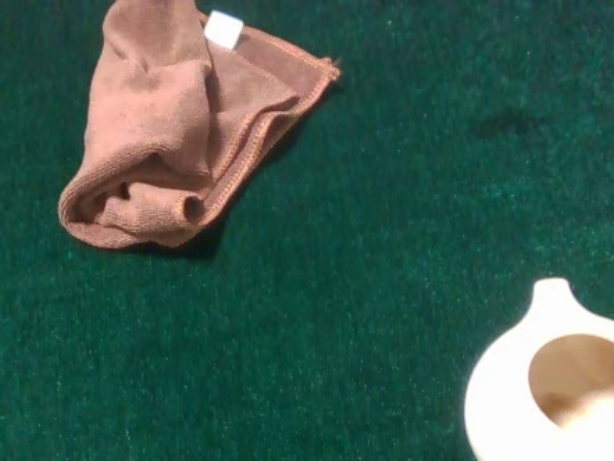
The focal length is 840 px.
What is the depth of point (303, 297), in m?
0.433
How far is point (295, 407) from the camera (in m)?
0.400
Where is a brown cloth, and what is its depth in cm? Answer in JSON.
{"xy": [189, 111], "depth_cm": 45.1}
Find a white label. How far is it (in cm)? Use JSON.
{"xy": [222, 28], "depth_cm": 52.8}
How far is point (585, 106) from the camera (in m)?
0.488
